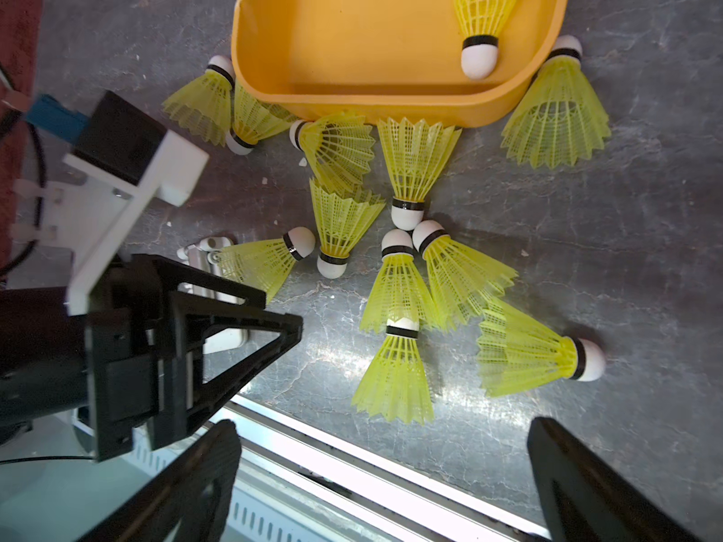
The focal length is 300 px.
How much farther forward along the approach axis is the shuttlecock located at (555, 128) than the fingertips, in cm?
15.8 cm
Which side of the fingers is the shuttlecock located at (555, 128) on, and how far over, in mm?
Right: 114 mm
